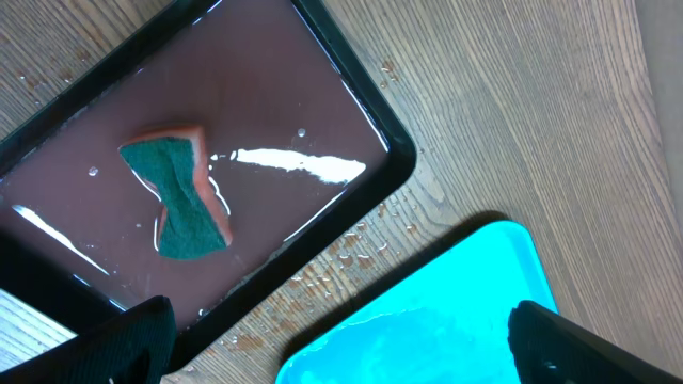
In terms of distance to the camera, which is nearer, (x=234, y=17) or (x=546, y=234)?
(x=234, y=17)

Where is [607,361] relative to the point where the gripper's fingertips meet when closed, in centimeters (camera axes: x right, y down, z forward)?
(4.9, -0.3, -3.3)

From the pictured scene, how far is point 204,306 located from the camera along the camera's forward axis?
29.5 centimetres

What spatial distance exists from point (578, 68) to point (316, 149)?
0.272 m

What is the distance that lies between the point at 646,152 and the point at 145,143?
50.5 centimetres

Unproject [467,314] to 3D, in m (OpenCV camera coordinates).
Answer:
(0.140, 0.135, 0.385)

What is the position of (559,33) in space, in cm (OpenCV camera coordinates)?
(20.1, -14.8, 31.7)

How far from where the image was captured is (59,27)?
0.707 ft

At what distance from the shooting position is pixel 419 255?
1.141 ft

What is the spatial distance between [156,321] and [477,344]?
40.5 cm

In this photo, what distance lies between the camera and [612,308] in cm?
46.3

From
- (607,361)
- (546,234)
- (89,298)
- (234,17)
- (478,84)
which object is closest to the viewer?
(607,361)

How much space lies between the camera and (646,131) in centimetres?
38.4

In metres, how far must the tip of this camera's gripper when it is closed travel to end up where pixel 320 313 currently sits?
0.255

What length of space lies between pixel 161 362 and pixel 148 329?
13mm

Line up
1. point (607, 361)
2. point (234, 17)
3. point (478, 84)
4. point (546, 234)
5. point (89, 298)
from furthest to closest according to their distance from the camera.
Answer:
1. point (546, 234)
2. point (478, 84)
3. point (89, 298)
4. point (234, 17)
5. point (607, 361)

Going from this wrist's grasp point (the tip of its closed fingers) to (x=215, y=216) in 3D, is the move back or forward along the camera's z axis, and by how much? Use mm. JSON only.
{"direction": "forward", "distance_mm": 158}

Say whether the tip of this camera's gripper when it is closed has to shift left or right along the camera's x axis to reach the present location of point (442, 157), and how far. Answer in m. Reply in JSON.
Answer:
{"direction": "right", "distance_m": 0.093}

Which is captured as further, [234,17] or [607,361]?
[234,17]

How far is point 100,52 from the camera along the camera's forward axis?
0.738 feet

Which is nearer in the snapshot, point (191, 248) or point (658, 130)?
point (191, 248)

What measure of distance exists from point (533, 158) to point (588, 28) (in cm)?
13.0

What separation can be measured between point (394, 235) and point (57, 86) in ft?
0.924

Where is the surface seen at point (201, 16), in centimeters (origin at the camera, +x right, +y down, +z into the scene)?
(-9.5, -11.8, 23.0)

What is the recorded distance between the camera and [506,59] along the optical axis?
31.0 cm

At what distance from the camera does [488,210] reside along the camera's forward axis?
1.163ft

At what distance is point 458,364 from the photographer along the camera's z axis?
406mm
